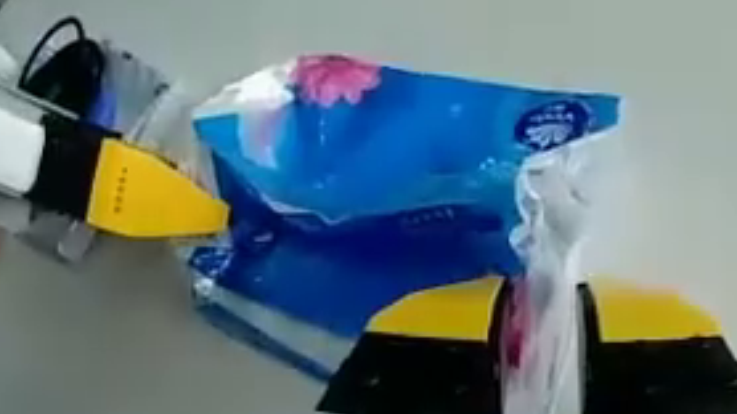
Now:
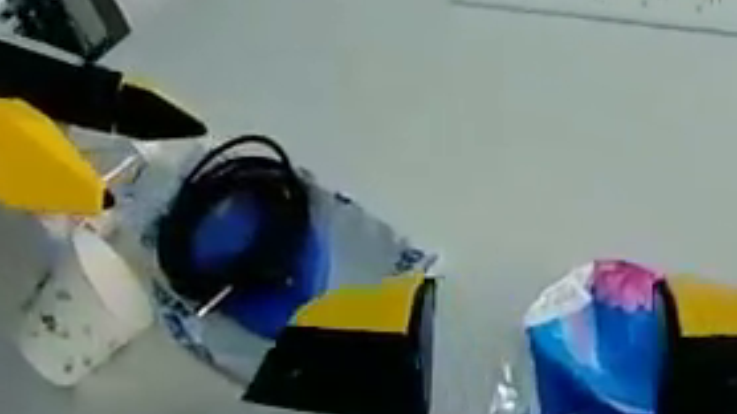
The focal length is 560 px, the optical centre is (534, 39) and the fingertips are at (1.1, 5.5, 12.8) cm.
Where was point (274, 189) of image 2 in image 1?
[86, 70]
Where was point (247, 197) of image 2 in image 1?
[66, 86]
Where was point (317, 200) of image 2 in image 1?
[108, 66]
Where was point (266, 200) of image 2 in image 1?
[80, 84]
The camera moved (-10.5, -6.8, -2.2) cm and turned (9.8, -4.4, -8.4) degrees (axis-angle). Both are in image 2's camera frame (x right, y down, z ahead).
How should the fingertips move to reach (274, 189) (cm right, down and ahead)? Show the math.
Same point in image 1: (86, 70)
Lens distortion: too large to triangulate
Depth: about 29.9 cm
Right of the camera: about -15.4 cm
Down from the camera: about 8.9 cm
Offset = (right, down, depth) - fingertips = (-15.4, 8.9, 29.9) - (1.1, 5.5, 12.8) = (-16.5, 3.4, 17.1) cm
Between the fingers? no
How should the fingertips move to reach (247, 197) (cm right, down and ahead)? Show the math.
Same point in image 1: (66, 86)
Lens distortion: too large to triangulate
Depth: about 30.3 cm
Right of the camera: about -17.6 cm
Down from the camera: about 9.7 cm
Offset = (right, down, depth) - fingertips = (-17.6, 9.7, 30.3) - (1.1, 5.5, 12.8) = (-18.7, 4.2, 17.5) cm
Between the fingers? no
